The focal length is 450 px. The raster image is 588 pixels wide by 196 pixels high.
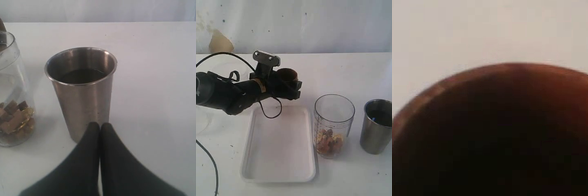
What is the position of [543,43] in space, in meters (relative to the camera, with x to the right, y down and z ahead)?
(0.035, -0.036, 0.296)

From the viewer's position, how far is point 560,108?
0.109 m

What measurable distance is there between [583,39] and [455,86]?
216mm

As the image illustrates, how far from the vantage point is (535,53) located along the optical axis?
29.0 cm

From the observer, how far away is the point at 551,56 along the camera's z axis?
0.288m

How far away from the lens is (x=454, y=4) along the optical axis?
0.327 m

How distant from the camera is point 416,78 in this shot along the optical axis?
0.271m

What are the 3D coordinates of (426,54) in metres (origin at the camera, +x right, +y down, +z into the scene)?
(-0.040, -0.028, 0.288)

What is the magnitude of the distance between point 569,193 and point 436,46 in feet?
0.617

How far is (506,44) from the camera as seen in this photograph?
0.969ft

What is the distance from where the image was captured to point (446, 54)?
288 mm

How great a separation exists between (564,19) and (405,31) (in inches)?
4.33

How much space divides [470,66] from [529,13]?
0.070 m

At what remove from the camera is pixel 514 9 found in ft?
1.063

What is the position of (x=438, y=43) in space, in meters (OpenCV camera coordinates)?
(-0.033, -0.036, 0.296)

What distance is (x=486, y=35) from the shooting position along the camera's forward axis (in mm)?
302
